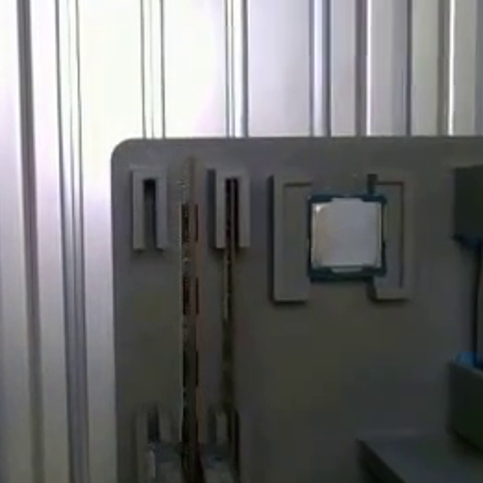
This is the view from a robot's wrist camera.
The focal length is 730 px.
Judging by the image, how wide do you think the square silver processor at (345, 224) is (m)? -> 0.032 meters
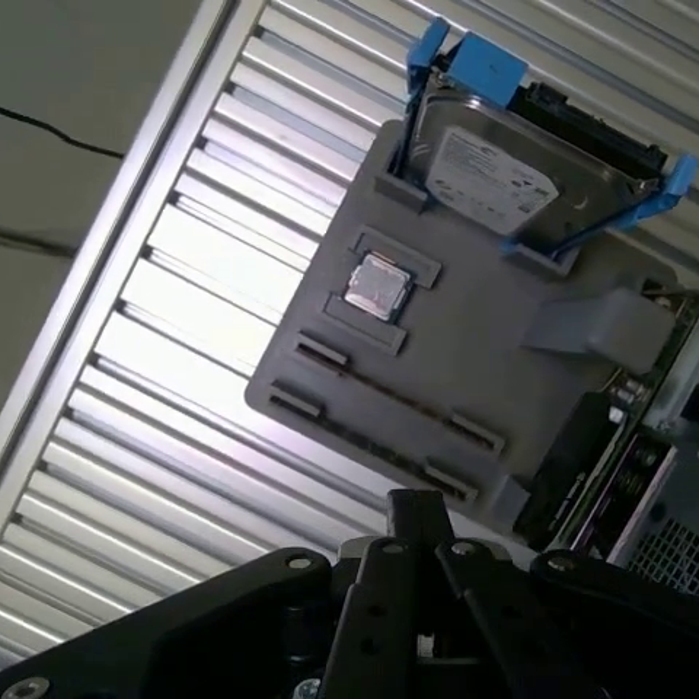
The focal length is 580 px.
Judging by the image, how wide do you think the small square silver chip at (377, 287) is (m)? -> 0.037 meters
